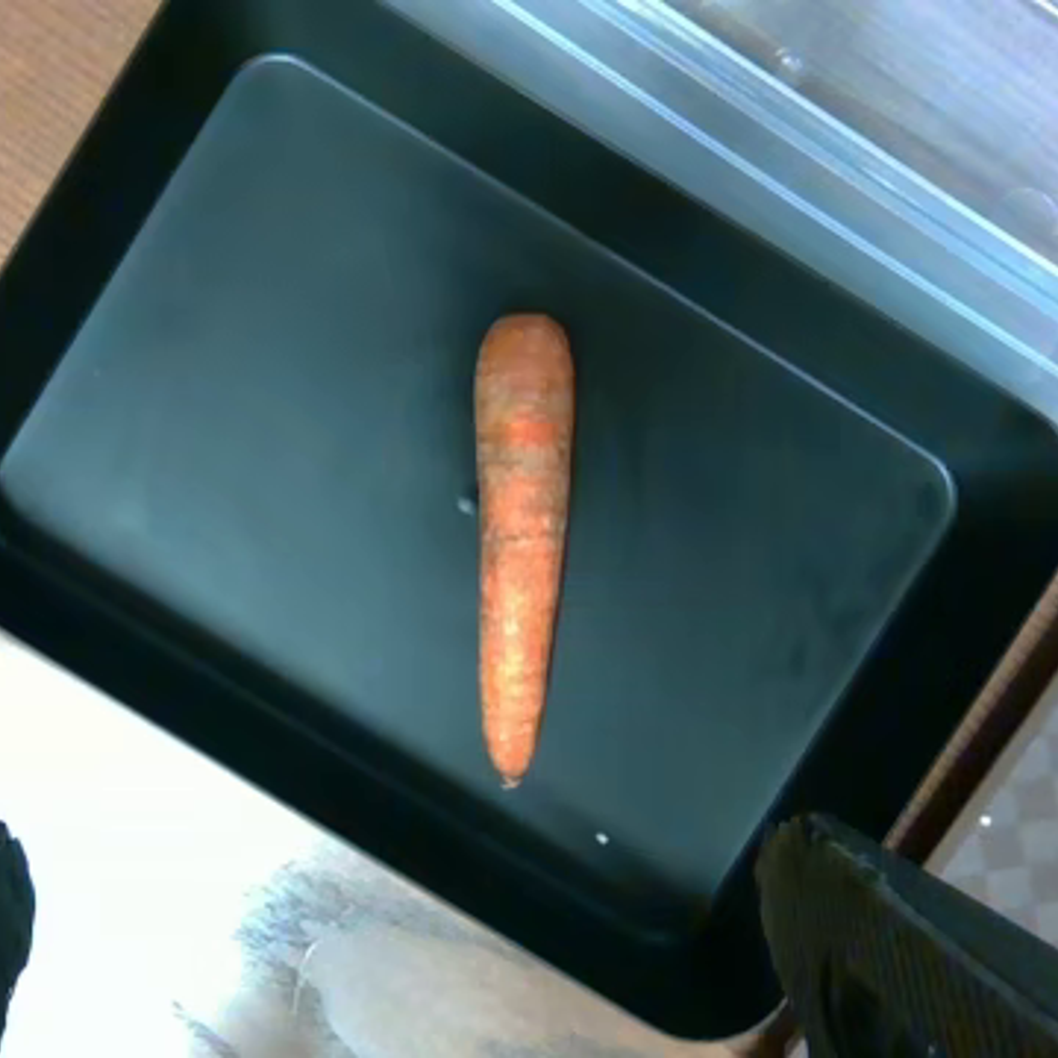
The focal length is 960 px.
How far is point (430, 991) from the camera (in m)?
0.287
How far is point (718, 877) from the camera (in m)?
0.283
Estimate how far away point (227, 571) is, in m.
0.280
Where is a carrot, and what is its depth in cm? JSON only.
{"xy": [521, 377], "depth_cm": 25.3}
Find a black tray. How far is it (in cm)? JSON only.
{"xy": [183, 468], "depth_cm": 27.9}
